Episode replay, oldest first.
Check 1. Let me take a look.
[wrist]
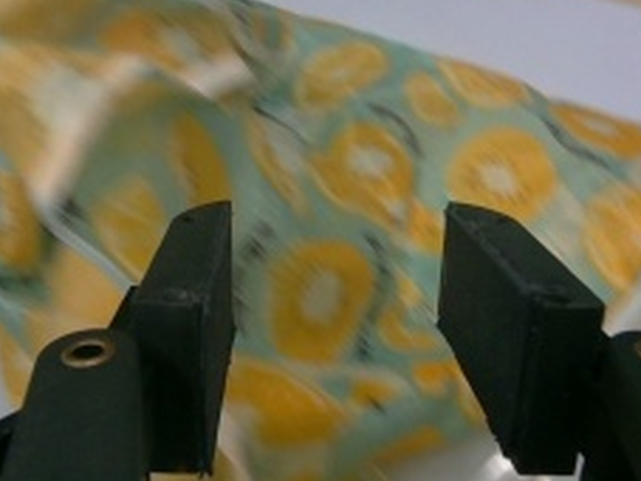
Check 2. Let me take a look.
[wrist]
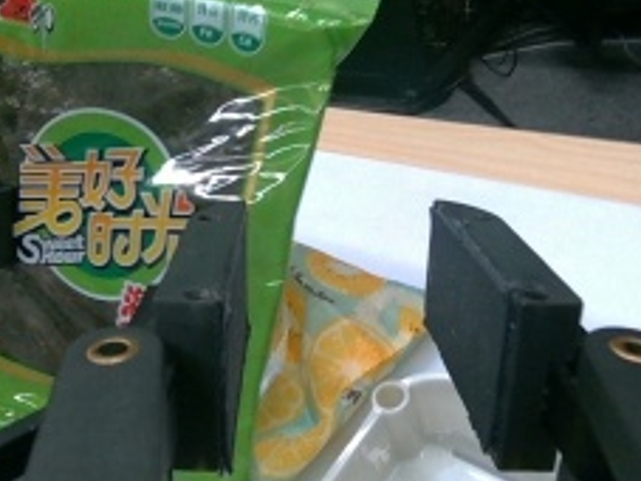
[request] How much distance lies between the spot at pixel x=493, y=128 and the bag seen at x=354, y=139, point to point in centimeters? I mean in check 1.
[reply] 6.3
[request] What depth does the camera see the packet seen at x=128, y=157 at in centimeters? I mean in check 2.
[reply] 16.5
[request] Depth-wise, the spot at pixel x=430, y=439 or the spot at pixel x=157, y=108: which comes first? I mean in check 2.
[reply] spot at pixel x=157, y=108
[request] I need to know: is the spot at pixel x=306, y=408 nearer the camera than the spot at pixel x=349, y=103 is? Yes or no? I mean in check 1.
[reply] Yes.
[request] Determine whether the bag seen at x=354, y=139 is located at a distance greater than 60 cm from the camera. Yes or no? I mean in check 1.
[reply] No.
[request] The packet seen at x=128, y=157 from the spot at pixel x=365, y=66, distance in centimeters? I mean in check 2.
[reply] 175.9
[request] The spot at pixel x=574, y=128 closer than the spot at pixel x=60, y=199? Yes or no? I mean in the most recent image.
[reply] No.
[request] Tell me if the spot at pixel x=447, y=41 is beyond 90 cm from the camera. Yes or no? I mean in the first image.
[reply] No.
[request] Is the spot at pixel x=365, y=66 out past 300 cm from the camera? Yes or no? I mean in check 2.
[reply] No.
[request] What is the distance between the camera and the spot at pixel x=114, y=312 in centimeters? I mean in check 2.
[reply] 17.2
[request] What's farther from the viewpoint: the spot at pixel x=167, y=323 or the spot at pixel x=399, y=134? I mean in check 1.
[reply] spot at pixel x=399, y=134
